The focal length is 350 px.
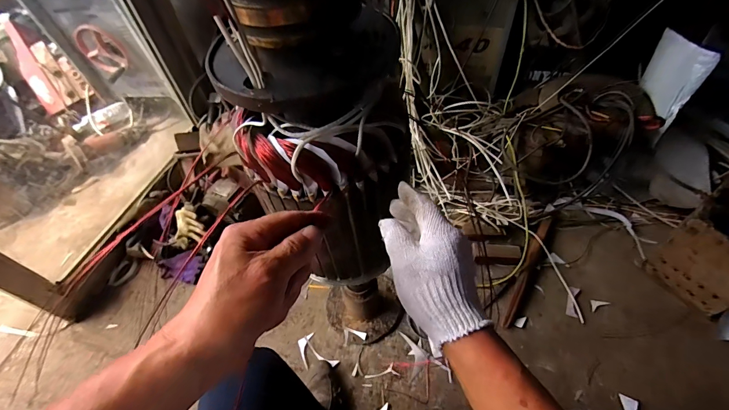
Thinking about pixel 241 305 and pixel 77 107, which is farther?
pixel 77 107

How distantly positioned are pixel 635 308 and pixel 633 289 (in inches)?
1.92

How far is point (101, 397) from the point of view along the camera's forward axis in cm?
20.8

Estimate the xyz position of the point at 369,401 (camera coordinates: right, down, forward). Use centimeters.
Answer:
(1.2, 46.6, 83.4)

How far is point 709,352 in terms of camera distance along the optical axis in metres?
0.858

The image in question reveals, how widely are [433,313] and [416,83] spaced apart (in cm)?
98.5

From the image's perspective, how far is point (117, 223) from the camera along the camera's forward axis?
41.46 inches

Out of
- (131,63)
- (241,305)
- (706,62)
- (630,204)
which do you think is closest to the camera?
(241,305)

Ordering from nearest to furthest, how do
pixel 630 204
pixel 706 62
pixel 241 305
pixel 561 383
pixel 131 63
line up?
pixel 241 305
pixel 561 383
pixel 706 62
pixel 630 204
pixel 131 63

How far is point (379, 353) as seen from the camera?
0.898 meters

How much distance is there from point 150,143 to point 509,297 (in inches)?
57.51

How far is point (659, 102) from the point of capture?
1035mm

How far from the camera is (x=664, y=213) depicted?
1.093 metres

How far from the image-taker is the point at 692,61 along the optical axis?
94.8 centimetres

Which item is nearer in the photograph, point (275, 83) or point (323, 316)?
point (275, 83)

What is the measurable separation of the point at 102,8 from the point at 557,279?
1647 millimetres

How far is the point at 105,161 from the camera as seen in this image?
4.533 ft

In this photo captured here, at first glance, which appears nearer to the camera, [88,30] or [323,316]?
[323,316]

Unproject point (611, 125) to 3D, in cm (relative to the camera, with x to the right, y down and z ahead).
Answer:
(70.2, -22.5, 100.3)

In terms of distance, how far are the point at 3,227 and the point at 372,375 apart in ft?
4.300

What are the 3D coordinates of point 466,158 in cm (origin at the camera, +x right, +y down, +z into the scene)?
(34.0, -15.3, 117.1)

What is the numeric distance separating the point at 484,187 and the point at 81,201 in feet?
4.799

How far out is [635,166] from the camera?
1.100m
